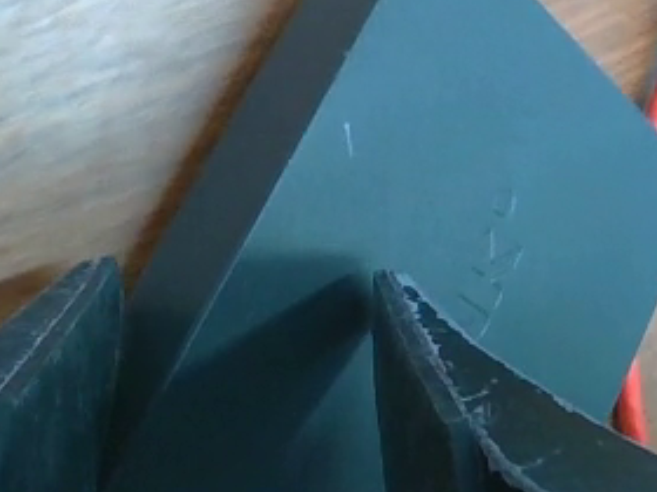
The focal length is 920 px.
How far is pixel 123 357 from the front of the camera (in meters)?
0.147

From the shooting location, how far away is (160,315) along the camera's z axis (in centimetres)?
14.6

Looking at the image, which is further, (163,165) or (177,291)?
(163,165)

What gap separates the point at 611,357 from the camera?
18.6 cm

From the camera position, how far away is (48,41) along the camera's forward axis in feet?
0.510

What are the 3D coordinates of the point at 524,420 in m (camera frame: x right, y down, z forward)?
(0.018, 0.016, 0.088)

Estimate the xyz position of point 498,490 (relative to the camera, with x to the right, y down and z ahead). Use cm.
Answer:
(1.2, 1.8, 6.9)

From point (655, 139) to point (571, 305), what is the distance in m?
0.038

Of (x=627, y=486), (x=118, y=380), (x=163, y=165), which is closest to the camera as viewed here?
(x=627, y=486)

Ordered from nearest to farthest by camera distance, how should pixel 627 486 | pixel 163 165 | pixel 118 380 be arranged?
pixel 627 486 → pixel 118 380 → pixel 163 165

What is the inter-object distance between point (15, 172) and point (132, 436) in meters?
0.051

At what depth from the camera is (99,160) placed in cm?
16.3

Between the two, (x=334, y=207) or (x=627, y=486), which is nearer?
(x=627, y=486)

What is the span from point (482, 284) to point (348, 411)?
0.033 metres

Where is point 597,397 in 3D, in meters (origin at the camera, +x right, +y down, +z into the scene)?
(0.053, 0.029, 0.186)

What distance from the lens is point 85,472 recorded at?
123 millimetres

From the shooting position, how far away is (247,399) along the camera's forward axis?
0.145m

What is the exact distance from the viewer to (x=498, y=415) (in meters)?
0.090

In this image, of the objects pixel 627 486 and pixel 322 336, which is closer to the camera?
pixel 627 486

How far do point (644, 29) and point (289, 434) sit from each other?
5.65 inches

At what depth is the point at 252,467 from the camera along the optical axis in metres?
0.148

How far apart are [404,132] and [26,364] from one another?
7.4 centimetres

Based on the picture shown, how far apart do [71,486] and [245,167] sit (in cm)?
5.6
